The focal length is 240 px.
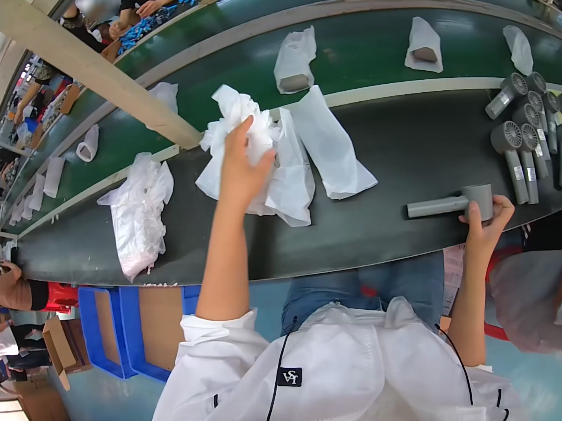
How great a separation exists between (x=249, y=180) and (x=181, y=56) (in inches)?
23.28

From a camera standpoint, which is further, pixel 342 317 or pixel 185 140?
pixel 185 140

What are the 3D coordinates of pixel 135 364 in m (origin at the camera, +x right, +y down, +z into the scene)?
(-0.765, 0.819, 0.911)

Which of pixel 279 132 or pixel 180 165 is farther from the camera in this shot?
pixel 180 165

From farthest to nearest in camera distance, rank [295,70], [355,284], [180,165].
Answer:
[355,284], [180,165], [295,70]

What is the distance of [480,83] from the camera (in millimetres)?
338

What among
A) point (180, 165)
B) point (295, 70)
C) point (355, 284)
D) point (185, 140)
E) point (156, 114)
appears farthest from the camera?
point (355, 284)

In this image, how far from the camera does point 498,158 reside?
0.33 meters

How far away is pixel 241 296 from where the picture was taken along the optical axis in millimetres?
362

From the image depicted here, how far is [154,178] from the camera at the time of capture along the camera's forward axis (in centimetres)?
52.1

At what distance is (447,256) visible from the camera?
34.75 inches

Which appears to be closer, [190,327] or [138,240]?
[190,327]

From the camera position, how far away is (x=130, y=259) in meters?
0.49

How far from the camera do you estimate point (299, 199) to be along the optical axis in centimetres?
37.9

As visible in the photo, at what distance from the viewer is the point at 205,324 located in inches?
12.46

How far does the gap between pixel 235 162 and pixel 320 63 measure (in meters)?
0.32

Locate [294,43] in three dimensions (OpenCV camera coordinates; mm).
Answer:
(32, -373, 447)

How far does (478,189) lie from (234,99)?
0.43 metres

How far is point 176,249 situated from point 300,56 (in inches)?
19.65

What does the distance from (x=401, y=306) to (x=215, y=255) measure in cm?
35.8

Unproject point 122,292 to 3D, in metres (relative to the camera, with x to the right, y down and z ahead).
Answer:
(-0.817, 0.426, 1.004)

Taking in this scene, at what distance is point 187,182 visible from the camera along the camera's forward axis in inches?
20.06

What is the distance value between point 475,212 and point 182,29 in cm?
145.9
